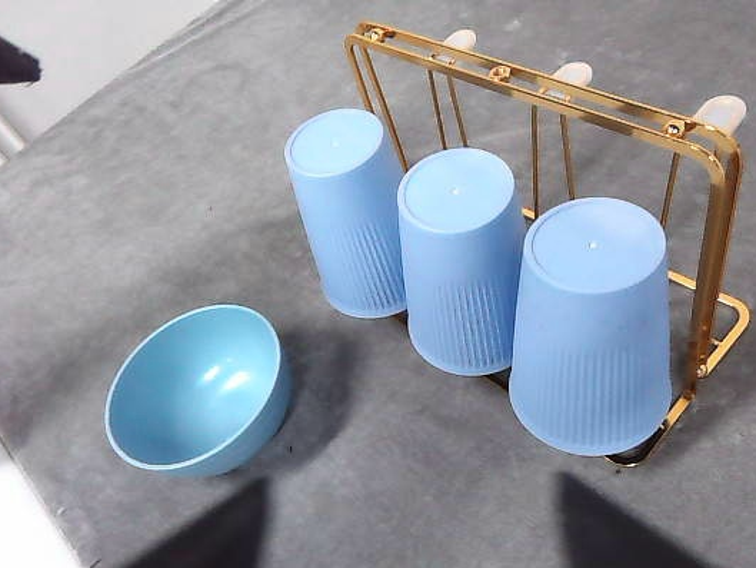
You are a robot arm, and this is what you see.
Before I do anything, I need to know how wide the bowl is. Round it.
5 inches
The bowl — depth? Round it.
18 inches
